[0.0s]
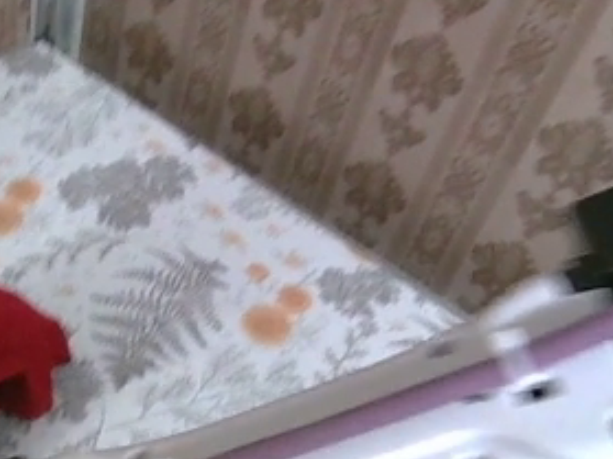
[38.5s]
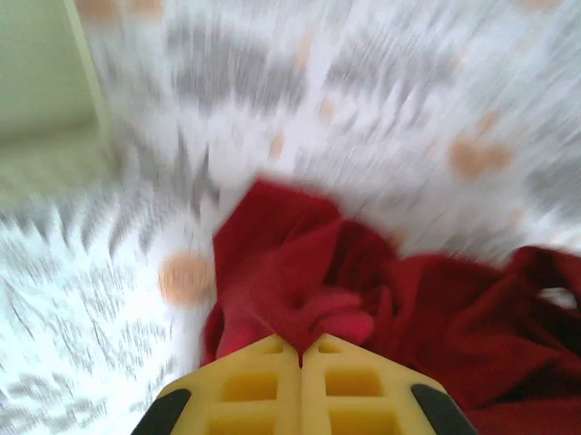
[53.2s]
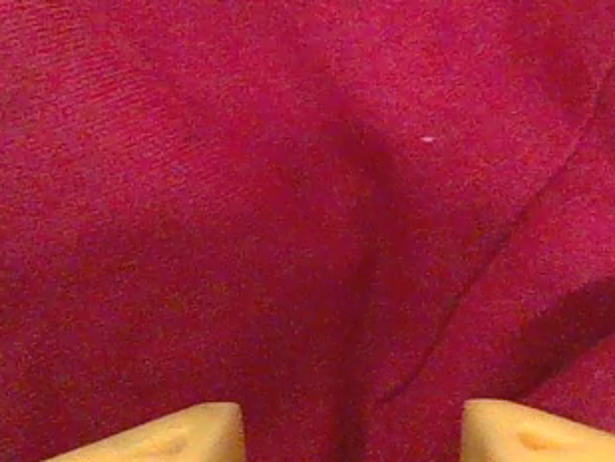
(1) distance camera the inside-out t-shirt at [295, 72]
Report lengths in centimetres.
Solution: 10.6 centimetres.
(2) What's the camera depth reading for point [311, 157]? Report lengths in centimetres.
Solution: 10.9 centimetres.
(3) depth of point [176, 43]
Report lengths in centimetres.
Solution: 10.5 centimetres.
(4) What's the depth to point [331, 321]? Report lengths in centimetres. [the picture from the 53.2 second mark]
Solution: 11.4 centimetres.
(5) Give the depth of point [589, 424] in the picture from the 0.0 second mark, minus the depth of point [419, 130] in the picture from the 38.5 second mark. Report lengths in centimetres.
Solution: -14.4 centimetres.
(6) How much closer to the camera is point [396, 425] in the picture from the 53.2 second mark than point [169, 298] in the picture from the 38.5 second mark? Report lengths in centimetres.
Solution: 14.5 centimetres.
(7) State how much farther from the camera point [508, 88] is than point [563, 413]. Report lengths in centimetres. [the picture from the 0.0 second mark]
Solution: 48.7 centimetres.
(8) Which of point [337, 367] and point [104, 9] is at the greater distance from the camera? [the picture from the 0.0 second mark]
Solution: Point [104, 9].
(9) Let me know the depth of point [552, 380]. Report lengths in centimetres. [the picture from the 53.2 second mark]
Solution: 10.1 centimetres.
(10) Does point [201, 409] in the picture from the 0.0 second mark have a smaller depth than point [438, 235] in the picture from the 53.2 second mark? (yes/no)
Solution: No.
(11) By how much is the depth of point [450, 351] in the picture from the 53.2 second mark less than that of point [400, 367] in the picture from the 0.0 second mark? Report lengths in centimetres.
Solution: 12.5 centimetres.
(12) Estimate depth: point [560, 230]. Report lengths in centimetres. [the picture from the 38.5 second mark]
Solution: 37.1 centimetres.
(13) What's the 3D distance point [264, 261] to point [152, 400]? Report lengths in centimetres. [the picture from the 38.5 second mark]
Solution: 12.1 centimetres.
